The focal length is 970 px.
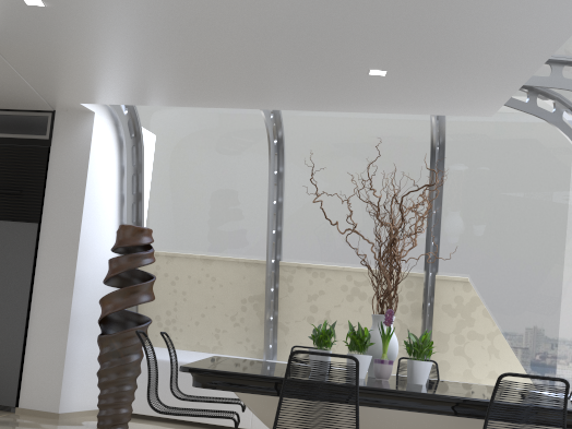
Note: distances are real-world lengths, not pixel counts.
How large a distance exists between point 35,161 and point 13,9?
123 inches

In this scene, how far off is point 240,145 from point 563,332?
3.56 metres

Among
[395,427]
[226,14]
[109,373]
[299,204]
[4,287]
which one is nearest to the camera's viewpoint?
[395,427]

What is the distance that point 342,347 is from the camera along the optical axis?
9.68m

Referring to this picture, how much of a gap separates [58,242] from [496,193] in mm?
4129

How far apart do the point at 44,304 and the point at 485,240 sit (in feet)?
13.8

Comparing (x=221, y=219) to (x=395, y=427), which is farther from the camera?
(x=221, y=219)

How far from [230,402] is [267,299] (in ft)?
8.74

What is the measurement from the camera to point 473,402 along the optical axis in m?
5.04

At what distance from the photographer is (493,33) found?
5.91 meters

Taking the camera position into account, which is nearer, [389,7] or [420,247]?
[389,7]

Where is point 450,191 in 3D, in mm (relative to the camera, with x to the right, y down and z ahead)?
(1545, -213, 9276)

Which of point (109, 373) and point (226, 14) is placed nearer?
point (226, 14)

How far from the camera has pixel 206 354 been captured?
9.82 m

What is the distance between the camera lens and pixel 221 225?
9.90 m

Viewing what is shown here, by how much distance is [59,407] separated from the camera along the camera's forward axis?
8782 mm

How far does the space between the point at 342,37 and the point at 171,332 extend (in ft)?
15.7

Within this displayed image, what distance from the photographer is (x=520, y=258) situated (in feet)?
30.2

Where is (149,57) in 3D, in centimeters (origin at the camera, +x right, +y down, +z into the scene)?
(-101, -115, 709)

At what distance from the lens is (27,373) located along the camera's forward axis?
8909 mm

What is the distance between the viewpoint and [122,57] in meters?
7.16

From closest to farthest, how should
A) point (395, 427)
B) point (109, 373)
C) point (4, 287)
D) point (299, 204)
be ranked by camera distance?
point (395, 427), point (109, 373), point (4, 287), point (299, 204)

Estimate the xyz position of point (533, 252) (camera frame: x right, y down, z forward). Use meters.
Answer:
(2.29, 0.36, 9.16)
